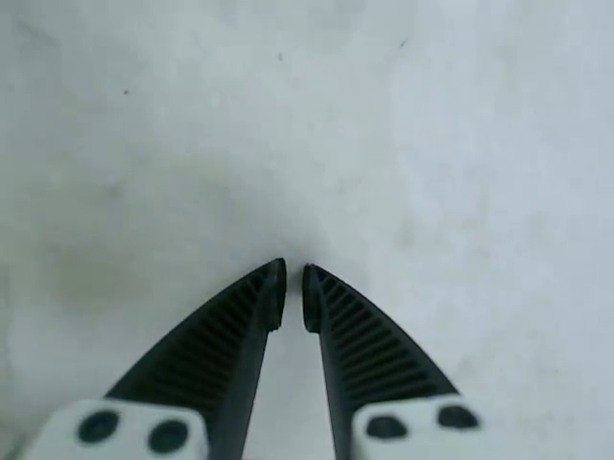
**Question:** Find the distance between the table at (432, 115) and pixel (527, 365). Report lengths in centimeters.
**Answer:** 9.9 centimeters

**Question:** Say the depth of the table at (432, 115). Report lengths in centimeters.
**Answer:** 12.9 centimeters

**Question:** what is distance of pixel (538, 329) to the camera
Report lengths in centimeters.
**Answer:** 15.4 centimeters

